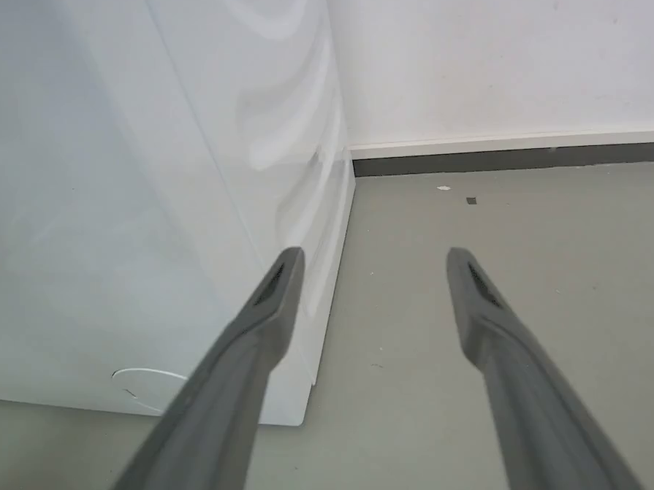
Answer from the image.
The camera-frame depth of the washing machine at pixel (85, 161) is 17.2cm.
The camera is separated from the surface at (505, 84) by 57.6cm.
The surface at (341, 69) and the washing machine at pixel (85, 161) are 53.3cm apart.
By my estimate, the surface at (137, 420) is 44.9cm from the camera.
